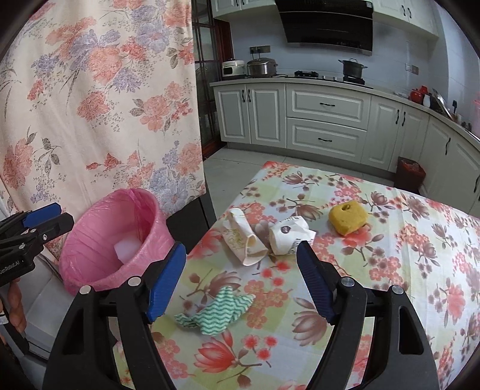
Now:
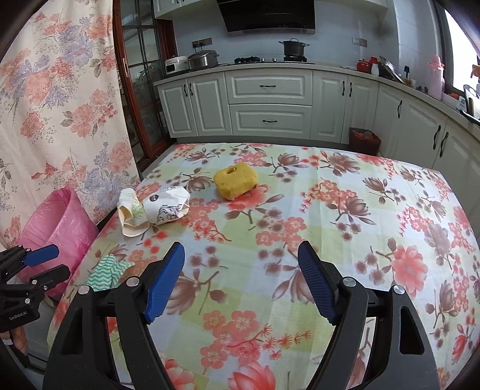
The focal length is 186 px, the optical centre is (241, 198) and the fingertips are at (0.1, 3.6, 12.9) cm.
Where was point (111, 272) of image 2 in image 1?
[234, 308]
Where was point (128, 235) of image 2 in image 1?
[246, 264]
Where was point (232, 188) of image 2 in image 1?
[351, 226]
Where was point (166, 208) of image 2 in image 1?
[299, 242]
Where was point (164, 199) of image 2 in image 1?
[296, 232]
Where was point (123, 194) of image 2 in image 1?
[237, 217]
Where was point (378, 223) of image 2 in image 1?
[441, 265]
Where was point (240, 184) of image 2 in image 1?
[357, 223]
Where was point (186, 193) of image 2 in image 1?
[306, 224]
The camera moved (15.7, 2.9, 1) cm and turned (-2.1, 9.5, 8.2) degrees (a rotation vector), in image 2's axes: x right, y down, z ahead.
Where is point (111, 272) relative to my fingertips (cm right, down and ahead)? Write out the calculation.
Match in image 1: (234, 308)
Lens distortion: too large to triangulate
Depth by eye ≈ 19.5 cm
Right of the camera ≈ -18.0 cm
Down from the camera ≈ 10.3 cm
Offset = (right, down, depth) − fingertips = (-18.0, 10.3, 19.5) − (0.1, 3.6, 12.9) = (-18.1, 6.7, 6.6) cm
Would the fingertips close on that exact spot? no
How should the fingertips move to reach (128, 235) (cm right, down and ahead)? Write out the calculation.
Match in image 1: (246, 264)
Lens distortion: too large to triangulate
Depth by eye ≈ 25.2 cm
Right of the camera ≈ -17.9 cm
Down from the camera ≈ 5.9 cm
Offset = (right, down, depth) − fingertips = (-17.9, 5.9, 25.2) − (0.1, 3.6, 12.9) = (-18.0, 2.3, 12.3) cm
Would the fingertips close on that exact spot? no
